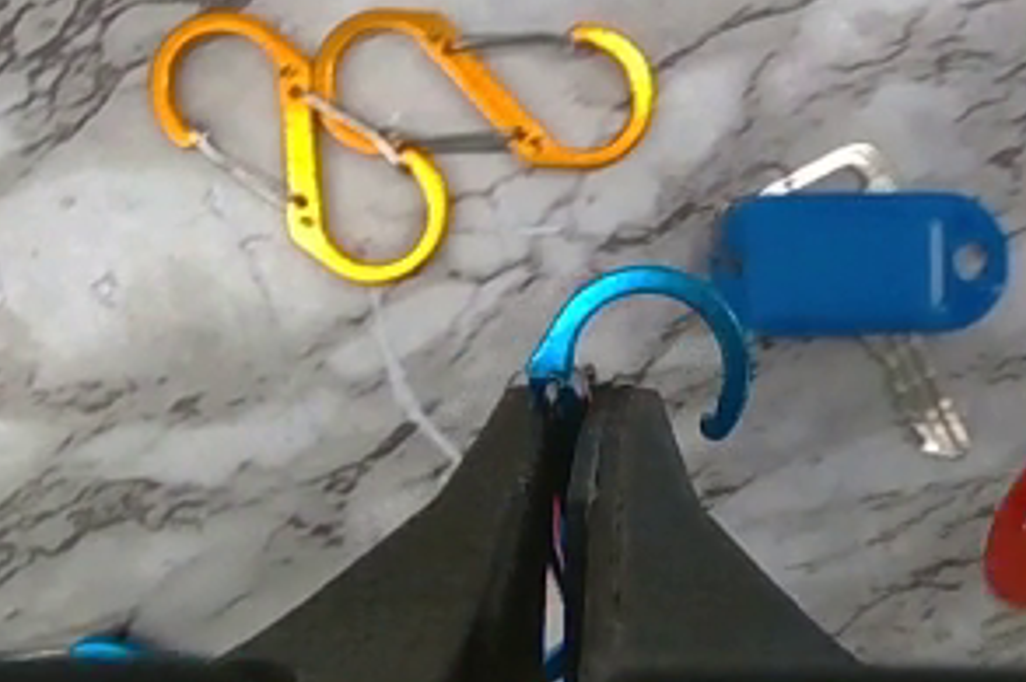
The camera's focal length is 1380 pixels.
Length of the blue tag near (828, 264)? In centimeters, please. Answer in JSON. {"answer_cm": 4.7}
The blue tag near (828, 264) width? In centimeters, please. Answer in JSON. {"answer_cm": 2.2}
